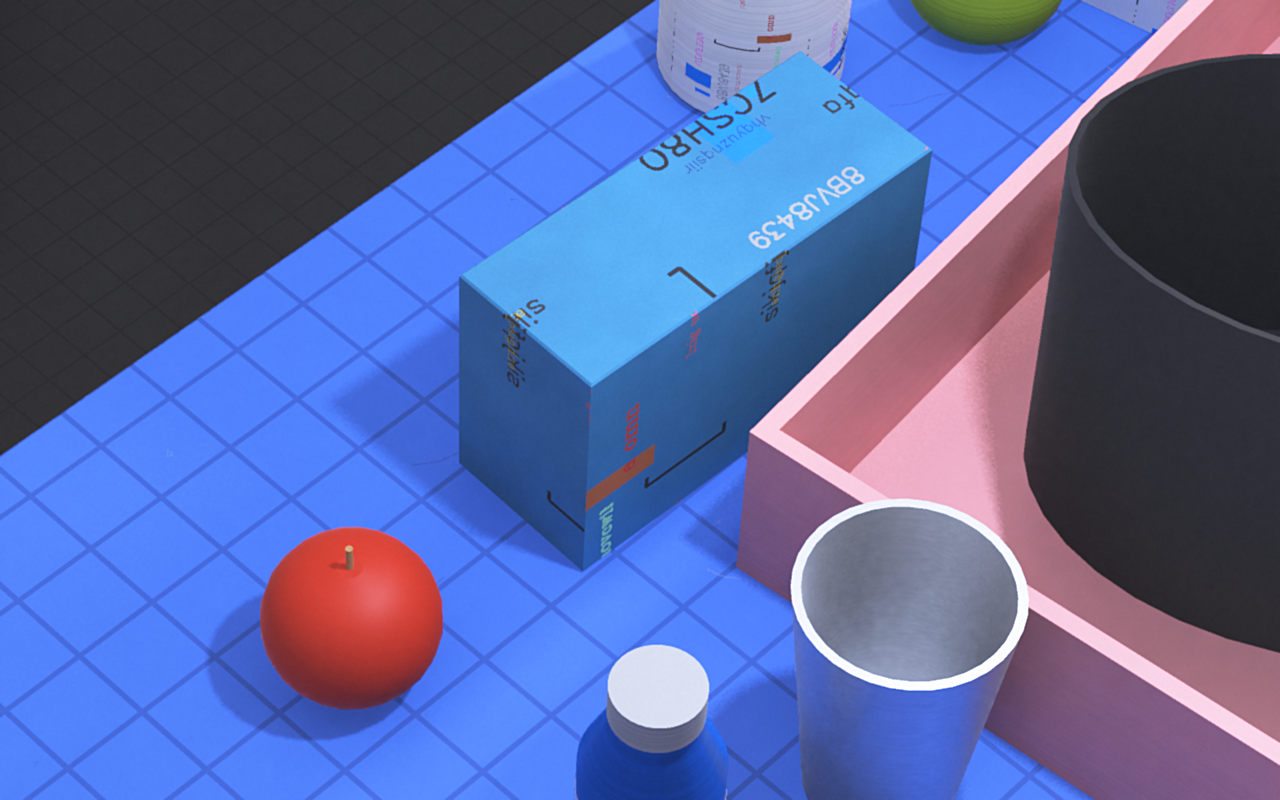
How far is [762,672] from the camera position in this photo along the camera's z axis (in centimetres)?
120.1

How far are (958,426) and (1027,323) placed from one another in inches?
2.28

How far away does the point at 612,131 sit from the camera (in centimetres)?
136.2

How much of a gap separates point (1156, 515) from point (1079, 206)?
10.2cm

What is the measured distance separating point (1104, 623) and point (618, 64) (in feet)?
1.045

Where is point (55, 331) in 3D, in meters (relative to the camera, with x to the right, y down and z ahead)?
(-0.408, -0.048, 2.450)

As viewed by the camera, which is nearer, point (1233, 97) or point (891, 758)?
point (891, 758)

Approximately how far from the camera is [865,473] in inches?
49.39

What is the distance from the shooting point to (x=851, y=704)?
3.574 feet

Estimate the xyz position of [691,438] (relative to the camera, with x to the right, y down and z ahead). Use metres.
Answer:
(0.018, 0.013, 1.223)

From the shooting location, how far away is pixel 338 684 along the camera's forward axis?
45.30 inches

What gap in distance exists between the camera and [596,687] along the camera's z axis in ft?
3.918

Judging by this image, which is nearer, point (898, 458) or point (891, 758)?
point (891, 758)

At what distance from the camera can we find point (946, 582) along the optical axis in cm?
113.5

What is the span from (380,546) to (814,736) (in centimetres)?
15.8

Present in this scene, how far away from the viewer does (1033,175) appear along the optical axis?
1.252 m

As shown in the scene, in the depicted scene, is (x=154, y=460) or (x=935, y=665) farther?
(x=154, y=460)

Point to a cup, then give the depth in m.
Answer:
(900, 625), 1.155 m
